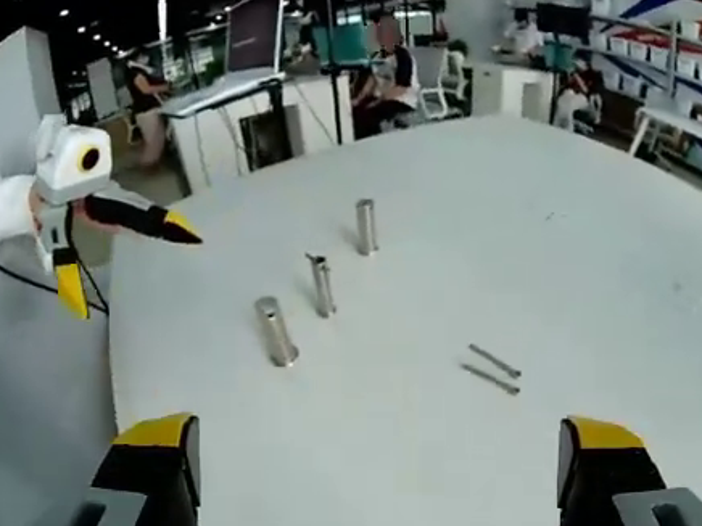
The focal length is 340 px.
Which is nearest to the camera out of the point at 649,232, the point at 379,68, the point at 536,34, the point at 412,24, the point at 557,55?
the point at 649,232

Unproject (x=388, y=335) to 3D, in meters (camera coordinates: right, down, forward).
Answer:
(0.034, 0.064, 0.297)

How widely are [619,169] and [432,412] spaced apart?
75.8cm

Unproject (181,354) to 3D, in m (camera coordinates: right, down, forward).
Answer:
(-0.166, 0.088, 0.295)

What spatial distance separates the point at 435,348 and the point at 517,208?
0.30m

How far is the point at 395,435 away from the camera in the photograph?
0.721 feet

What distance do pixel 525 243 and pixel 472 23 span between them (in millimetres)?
5507

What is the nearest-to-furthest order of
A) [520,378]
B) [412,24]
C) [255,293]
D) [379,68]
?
[520,378] < [255,293] < [379,68] < [412,24]

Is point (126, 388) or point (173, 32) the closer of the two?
point (126, 388)

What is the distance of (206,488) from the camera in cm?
18.9

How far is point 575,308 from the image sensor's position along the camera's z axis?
0.967 feet

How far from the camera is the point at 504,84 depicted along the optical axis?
2.84 meters

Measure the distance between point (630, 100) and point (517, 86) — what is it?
2.05 metres

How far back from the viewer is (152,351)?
0.981 ft

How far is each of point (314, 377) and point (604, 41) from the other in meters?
5.83

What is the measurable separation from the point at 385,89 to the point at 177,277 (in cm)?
240.4

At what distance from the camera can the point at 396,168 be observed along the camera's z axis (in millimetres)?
612

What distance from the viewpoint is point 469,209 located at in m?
0.47

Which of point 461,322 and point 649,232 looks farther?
point 649,232

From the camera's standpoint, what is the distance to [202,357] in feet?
0.95

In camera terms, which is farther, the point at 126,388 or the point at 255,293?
the point at 255,293

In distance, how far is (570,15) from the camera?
7.857 feet

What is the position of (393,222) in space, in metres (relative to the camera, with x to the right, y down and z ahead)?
(0.057, -0.054, 0.452)
